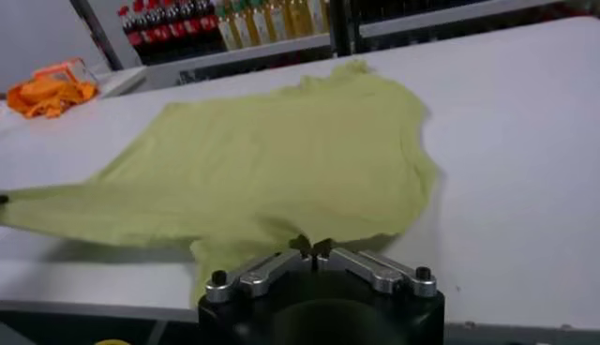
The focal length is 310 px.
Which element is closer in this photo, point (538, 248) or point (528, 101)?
point (538, 248)

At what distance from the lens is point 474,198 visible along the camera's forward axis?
31.1 centimetres

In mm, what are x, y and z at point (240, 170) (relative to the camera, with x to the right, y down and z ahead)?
(-87, -8, 430)

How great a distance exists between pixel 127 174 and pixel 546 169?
56.1cm

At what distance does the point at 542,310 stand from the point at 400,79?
42.2cm

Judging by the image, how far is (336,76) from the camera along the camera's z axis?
598 millimetres

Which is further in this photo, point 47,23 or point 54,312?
point 47,23

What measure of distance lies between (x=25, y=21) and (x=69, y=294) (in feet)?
8.32

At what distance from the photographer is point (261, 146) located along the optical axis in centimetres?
46.4

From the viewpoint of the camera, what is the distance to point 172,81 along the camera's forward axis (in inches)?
61.87

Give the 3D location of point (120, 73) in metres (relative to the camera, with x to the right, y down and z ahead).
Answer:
(-0.654, -0.365, 1.101)

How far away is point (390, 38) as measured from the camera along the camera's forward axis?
4.003ft

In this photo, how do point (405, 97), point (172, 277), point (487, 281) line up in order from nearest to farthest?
point (487, 281) < point (172, 277) < point (405, 97)

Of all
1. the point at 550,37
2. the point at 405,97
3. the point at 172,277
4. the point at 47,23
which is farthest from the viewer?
the point at 47,23

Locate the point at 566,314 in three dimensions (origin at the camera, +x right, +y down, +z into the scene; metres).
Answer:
(0.182, 0.096, 0.214)

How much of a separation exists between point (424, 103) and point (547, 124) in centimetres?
15.5

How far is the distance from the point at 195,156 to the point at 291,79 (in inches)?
11.14

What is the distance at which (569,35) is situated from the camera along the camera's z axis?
1.747ft

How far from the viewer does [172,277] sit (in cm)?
31.7

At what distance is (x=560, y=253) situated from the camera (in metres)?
0.25

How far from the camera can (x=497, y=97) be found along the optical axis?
1.440ft

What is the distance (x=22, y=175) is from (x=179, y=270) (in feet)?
1.68

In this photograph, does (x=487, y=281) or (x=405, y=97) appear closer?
(x=487, y=281)
